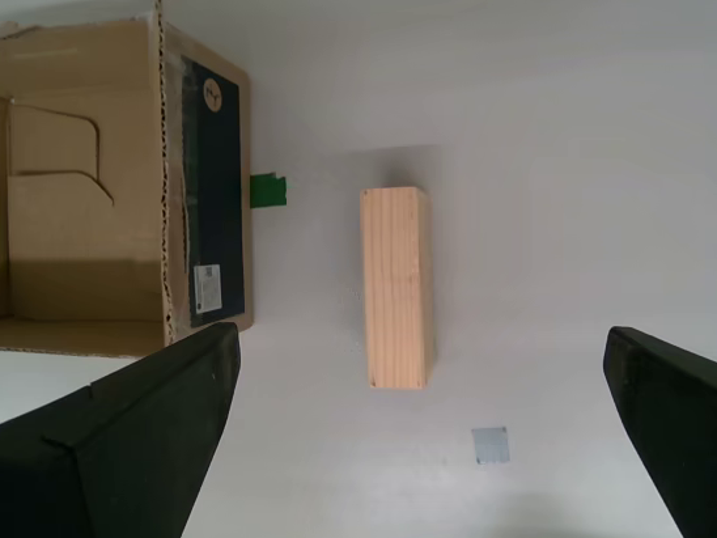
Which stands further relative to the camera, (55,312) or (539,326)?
(55,312)

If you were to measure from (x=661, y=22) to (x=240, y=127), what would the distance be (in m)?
0.293

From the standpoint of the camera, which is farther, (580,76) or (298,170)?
(298,170)

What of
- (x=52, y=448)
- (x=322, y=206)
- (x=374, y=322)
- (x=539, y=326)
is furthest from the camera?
(x=322, y=206)

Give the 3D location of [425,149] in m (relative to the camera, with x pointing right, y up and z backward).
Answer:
(0.048, 0.084, -0.357)

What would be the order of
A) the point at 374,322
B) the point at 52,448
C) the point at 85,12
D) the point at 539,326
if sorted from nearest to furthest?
1. the point at 52,448
2. the point at 374,322
3. the point at 539,326
4. the point at 85,12

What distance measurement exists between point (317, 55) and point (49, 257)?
287 mm

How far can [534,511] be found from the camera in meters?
0.356

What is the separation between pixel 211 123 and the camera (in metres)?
0.338

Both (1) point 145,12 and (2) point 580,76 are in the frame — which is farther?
(1) point 145,12

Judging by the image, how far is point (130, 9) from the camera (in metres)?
0.409

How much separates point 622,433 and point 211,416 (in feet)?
1.077

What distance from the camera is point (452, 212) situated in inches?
14.03

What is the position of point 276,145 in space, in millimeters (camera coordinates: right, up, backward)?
(-62, 94, -388)

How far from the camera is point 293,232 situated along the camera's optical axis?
15.45 inches

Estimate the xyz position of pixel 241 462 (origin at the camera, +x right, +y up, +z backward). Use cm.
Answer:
(-9.3, -15.4, -41.7)

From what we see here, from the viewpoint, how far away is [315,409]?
0.396m

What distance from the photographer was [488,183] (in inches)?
13.71

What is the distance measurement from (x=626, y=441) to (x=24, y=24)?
57.2 cm

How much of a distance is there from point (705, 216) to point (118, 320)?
0.443 meters

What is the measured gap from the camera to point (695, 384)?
0.258 ft

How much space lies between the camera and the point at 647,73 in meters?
0.316

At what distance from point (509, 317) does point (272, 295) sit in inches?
7.01
